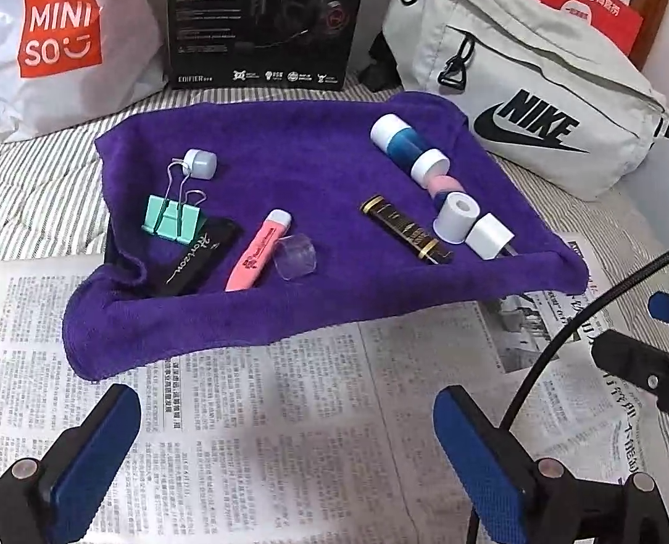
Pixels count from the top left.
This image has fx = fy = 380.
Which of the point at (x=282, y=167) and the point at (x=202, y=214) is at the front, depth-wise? point at (x=202, y=214)
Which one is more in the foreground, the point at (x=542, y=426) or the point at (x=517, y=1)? point at (x=542, y=426)
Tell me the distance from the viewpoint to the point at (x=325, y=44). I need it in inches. 15.0
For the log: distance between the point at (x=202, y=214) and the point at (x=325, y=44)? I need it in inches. 10.7
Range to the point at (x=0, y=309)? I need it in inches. 7.3
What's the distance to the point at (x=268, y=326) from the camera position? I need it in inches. 8.3
